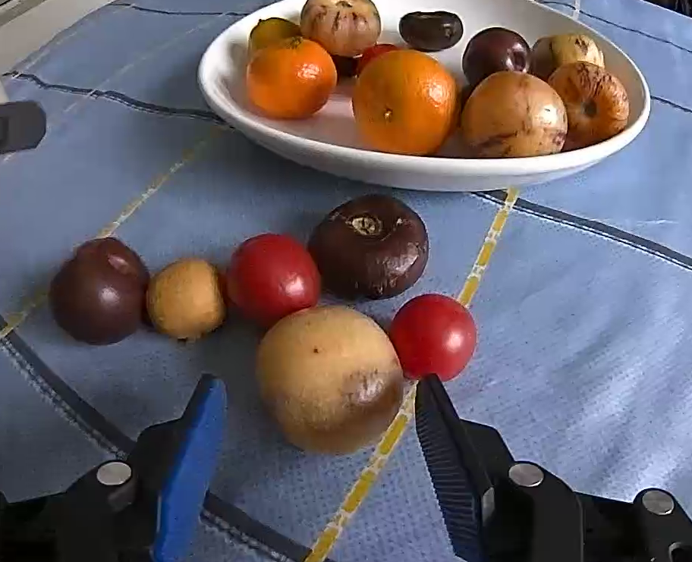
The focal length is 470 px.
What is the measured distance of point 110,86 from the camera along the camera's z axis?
30.8cm

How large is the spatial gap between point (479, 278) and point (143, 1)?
530 millimetres

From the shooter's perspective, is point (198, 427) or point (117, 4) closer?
point (198, 427)

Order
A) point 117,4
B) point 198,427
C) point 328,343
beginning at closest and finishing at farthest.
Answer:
point 198,427 < point 328,343 < point 117,4

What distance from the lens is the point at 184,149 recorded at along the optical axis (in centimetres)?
23.8

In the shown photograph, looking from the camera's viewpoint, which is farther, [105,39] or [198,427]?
[105,39]

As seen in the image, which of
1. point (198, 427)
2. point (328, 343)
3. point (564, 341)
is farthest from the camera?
point (564, 341)

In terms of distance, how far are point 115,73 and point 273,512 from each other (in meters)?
0.356

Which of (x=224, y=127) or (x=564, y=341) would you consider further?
(x=224, y=127)

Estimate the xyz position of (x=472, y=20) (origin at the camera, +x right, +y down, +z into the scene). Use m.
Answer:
(0.098, -0.195, 0.304)

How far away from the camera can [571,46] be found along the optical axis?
8.29 inches

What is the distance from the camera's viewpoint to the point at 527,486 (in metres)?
0.068

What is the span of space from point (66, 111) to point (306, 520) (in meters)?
0.330

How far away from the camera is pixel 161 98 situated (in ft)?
0.930

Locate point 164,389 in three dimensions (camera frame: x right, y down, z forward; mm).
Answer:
(-61, 37, 147)

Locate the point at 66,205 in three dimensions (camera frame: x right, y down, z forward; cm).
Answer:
(-15.0, -4.0, 21.7)

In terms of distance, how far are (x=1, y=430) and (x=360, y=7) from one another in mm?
260

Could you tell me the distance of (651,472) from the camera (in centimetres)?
11.7

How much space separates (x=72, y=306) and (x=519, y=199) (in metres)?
0.186

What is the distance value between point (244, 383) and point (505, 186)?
0.121 meters

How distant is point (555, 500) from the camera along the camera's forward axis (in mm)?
65

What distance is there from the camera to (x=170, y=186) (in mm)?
217

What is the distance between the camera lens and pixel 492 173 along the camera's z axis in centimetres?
15.7
